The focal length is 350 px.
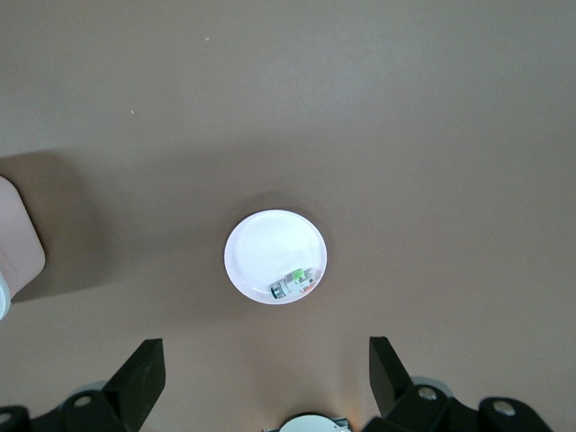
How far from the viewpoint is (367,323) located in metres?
0.69

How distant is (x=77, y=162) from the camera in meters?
0.58

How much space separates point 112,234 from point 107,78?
0.863ft

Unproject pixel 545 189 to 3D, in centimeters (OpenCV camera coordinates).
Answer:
(46.3, -5.1, 62.4)

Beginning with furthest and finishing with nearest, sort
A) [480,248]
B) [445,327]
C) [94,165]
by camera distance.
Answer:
1. [445,327]
2. [480,248]
3. [94,165]

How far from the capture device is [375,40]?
0.54m

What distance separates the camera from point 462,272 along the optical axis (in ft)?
2.19

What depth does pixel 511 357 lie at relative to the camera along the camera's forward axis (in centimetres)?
72.9

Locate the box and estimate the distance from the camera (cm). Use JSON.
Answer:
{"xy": [16, 243], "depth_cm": 54.6}

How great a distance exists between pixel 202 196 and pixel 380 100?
13.40 inches

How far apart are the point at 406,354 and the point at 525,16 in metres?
0.64

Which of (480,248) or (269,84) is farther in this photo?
(480,248)

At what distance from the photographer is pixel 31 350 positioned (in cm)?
68.6

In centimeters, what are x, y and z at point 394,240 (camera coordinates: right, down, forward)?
(19.4, 4.3, 64.3)

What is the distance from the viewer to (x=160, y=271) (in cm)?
64.6

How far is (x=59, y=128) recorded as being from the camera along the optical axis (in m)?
0.57

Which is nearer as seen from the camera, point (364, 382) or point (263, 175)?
point (263, 175)

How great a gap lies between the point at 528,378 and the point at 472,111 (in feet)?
1.94
